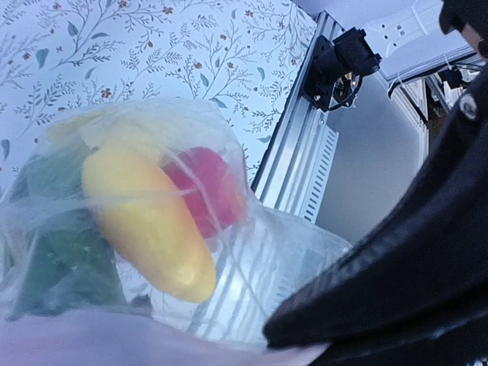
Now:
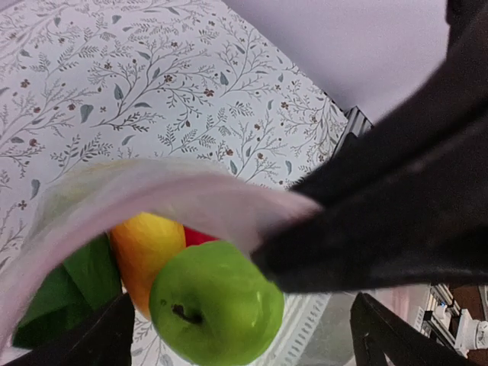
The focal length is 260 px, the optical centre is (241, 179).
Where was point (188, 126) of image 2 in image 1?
[151, 46]
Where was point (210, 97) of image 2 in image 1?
[169, 15]
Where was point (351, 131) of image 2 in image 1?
[321, 34]
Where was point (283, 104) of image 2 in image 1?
[247, 12]
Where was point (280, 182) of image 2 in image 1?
[255, 89]
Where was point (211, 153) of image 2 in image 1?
[179, 69]
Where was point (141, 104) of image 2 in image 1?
[98, 34]
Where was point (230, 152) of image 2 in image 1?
[199, 65]
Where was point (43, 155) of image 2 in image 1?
[6, 112]
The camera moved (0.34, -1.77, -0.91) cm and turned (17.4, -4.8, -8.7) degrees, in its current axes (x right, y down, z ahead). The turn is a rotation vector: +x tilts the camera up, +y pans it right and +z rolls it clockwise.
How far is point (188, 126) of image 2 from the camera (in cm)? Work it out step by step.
Same point in image 1: (151, 46)
Lens distortion: too large to triangulate
Depth by eye: about 39.5 cm
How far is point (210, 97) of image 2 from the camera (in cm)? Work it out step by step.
Same point in image 1: (169, 15)
Lens distortion: too large to triangulate
Depth by eye: about 43.1 cm
